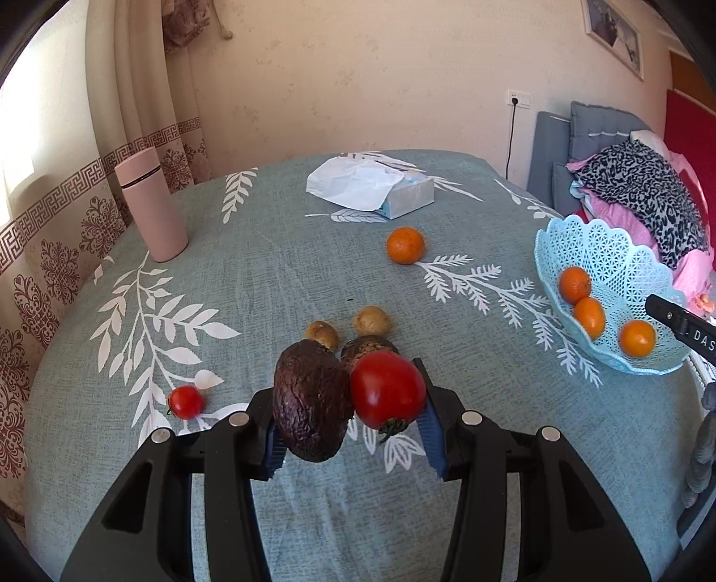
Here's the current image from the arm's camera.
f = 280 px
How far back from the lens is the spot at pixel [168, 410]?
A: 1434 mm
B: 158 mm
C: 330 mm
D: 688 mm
B
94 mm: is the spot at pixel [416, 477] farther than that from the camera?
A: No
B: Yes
B
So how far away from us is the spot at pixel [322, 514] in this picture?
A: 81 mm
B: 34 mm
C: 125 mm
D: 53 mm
C
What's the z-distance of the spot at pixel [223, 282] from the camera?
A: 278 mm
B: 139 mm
A
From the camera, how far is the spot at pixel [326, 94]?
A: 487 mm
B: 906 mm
B
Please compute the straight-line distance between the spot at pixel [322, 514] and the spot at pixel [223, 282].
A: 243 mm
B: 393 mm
A
